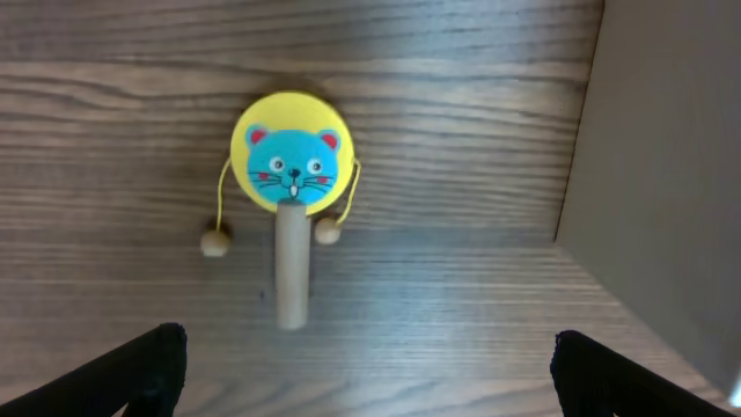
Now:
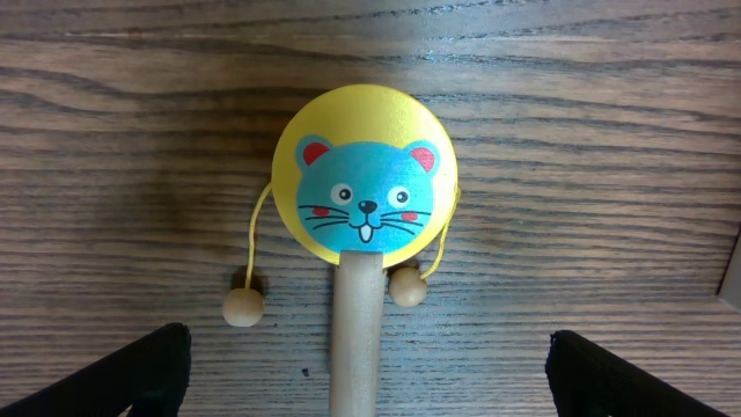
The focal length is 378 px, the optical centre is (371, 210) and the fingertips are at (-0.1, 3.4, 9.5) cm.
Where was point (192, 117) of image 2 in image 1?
[178, 112]
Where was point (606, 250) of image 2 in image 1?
[470, 208]
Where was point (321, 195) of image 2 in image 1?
[263, 165]
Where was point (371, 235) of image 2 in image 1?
[297, 193]
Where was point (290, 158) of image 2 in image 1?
[242, 139]
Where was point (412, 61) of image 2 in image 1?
[325, 76]
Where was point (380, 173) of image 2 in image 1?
[301, 150]
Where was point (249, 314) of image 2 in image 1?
[218, 247]
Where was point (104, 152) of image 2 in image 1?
[119, 135]
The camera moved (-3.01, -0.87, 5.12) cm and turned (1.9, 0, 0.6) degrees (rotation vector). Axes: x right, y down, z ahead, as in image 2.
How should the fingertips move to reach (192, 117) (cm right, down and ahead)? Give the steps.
Same point in image 1: (178, 112)
Lens distortion: small, but the shift is too small to rely on once the turn is undone
Depth by eye: about 10.2 cm
Right of the camera = (x - centre x) * depth / focal length = (192 - 371) * 10.2 / 378 = -4.8 cm
Down from the camera = (y - centre y) * depth / focal length = (117 - 210) * 10.2 / 378 = -2.5 cm
From the fingertips = (right, down, depth) - fingertips = (-4.8, -2.5, 10.2) - (-0.1, 3.4, 9.5) = (-4.7, -5.9, 0.7) cm
Is that point where the fingertips would close? no
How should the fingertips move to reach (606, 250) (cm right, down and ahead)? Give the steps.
Same point in image 1: (470, 208)
Lens distortion: small
Without the rotation = (470, 208) rotated by (-1.9, 0, -0.6) degrees = (470, 220)
Shift in x = 470 - 606 = -136 px
Pixels from centre = 470 - 371 = 99 px
Depth = (focal length * move right - pixels from centre * move ahead) / shift = (378 * (-3.01) - 99 * 5.12) / (-136) = (-1137.78 - 506.88) / (-136) = -1644.66 / (-136) = 12.1 cm
Right of the camera = (x - centre x) * depth / focal length = (606 - 371) * 12.1 / 378 = 7.5 cm
Down from the camera = (y - centre y) * depth / focal length = (250 - 210) * 12.1 / 378 = 1.3 cm
From the fingertips = (right, down, depth) - fingertips = (7.5, 1.3, 12.1) - (-0.1, 3.4, 9.5) = (7.6, -2.1, 2.6) cm
Is that point where the fingertips would close? no
